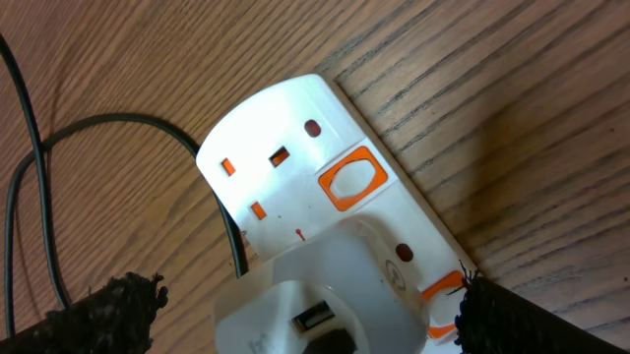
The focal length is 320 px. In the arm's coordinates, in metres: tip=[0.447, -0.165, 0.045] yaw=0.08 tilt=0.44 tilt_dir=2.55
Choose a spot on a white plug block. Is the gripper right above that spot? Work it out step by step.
White plug block: at (345, 250)
Where the gripper would land: (311, 292)
Gap right in the image ≈ 0.010 m
Gap up in the image ≈ 0.014 m
Image right, in the arm's axes = (cos(yaw), sin(yaw)) = (cos(0.08), sin(0.08)) = (0.997, 0.080)
Image up, in the arm's axes = (-sin(yaw), cos(yaw)) = (-0.080, 0.997)
Move = gap right · image right + gap up · image up = 0.010 · (0.997, 0.080) + 0.014 · (-0.080, 0.997) = (0.009, 0.015) m
Goal = tip + move = (0.447, -0.165) + (0.009, 0.015) = (0.456, -0.150) m
Distance to move = √(0.009² + 0.015²) = 0.017 m
Lined up (within 0.02 m)? 0.017 < 0.02, so yes
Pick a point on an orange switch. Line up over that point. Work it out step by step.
Orange switch: at (346, 179)
Where the gripper would land: (311, 292)
Gap right in the image ≈ 0.003 m
Gap up in the image ≈ 0.030 m
Image right, in the arm's axes = (cos(yaw), sin(yaw)) = (cos(0.08), sin(0.08)) = (0.997, 0.080)
Image up, in the arm's axes = (-sin(yaw), cos(yaw)) = (-0.080, 0.997)
Move = gap right · image right + gap up · image up = 0.003 · (0.997, 0.080) + 0.030 · (-0.080, 0.997) = (0.001, 0.030) m
Goal = tip + move = (0.447, -0.165) + (0.001, 0.030) = (0.448, -0.135) m
Distance to move = √(0.001² + 0.030²) = 0.030 m
Lined up already (within 0.02 m)? 0.030 ≥ 0.02, so no
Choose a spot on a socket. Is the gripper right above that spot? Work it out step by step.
Socket: at (286, 129)
Where the gripper would land: (311, 292)
Gap right in the image ≈ -0.020 m
Gap up in the image ≈ 0.048 m
Image right, in the arm's axes = (cos(yaw), sin(yaw)) = (cos(0.08), sin(0.08)) = (0.997, 0.080)
Image up, in the arm's axes = (-sin(yaw), cos(yaw)) = (-0.080, 0.997)
Move = gap right · image right + gap up · image up = -0.020 · (0.997, 0.080) + 0.048 · (-0.080, 0.997) = (-0.024, 0.046) m
Goal = tip + move = (0.447, -0.165) + (-0.024, 0.046) = (0.423, -0.119) m
Distance to move = √((-0.024)² + 0.046²) = 0.052 m
Lined up (within 0.02 m)? 0.052 ≥ 0.02, so no
